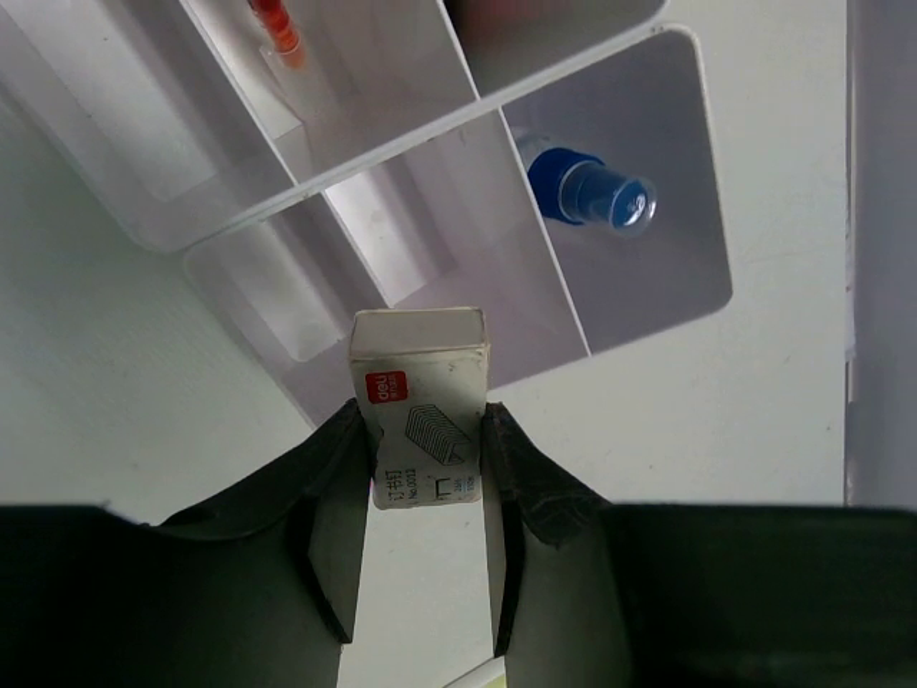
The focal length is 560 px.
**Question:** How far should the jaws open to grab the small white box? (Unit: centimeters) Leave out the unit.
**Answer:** 2.8

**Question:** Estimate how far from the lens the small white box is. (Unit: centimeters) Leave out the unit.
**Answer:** 11.9

